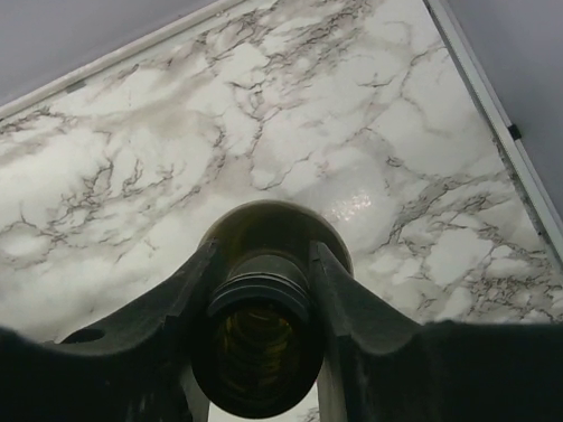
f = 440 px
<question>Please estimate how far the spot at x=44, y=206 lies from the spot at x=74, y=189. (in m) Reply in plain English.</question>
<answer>Estimated: 0.032 m.</answer>
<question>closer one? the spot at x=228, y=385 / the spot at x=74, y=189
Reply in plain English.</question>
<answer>the spot at x=228, y=385</answer>
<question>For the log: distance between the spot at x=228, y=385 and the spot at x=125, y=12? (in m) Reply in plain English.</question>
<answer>0.356 m</answer>
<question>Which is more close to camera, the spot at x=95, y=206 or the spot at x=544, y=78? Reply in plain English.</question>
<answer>The nearer one is the spot at x=544, y=78.</answer>
